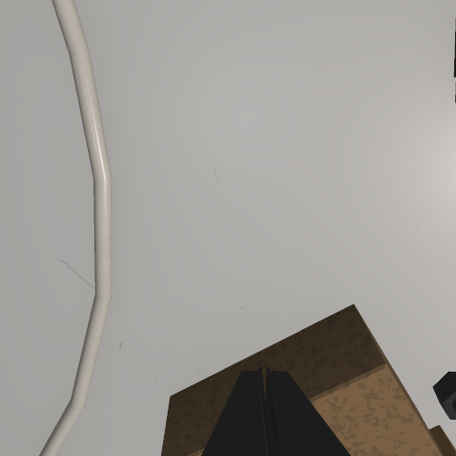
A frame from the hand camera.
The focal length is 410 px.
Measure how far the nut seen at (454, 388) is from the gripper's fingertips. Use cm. 11.3
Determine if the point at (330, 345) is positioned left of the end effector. no
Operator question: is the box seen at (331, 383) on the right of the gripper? yes
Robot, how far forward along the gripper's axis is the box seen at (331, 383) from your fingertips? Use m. 0.036
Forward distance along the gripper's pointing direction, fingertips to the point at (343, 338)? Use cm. 5.2
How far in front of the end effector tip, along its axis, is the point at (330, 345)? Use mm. 51
